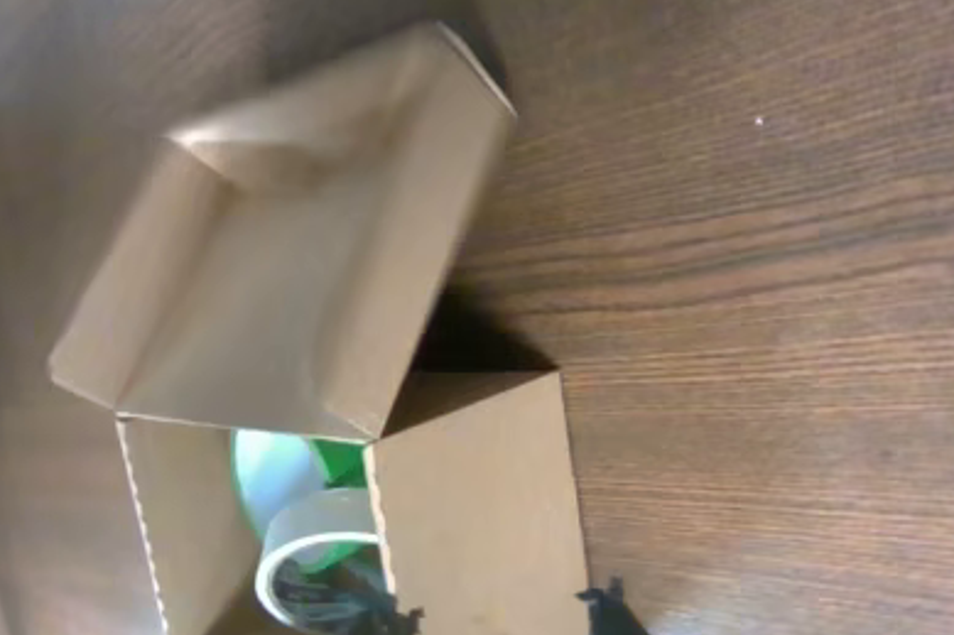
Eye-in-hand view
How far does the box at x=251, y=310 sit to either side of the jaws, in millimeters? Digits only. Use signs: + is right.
-106
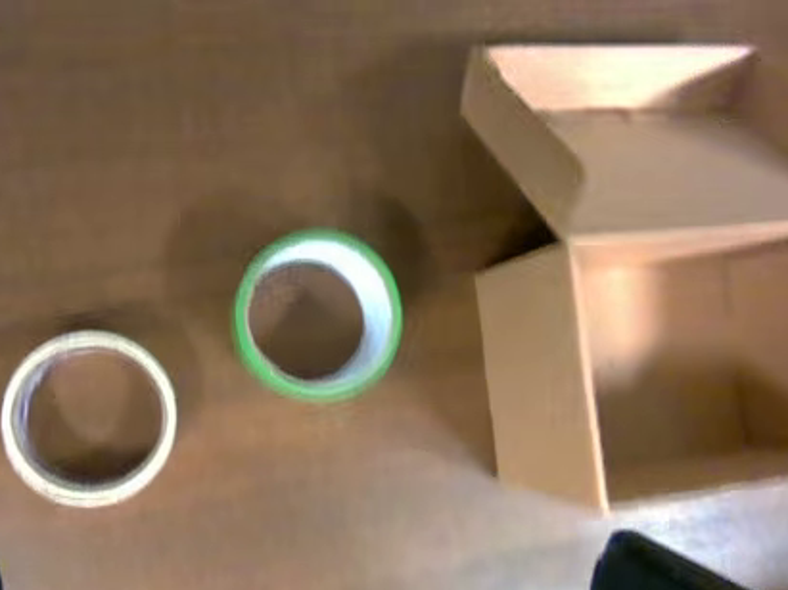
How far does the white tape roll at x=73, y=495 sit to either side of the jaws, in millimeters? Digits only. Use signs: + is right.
-122
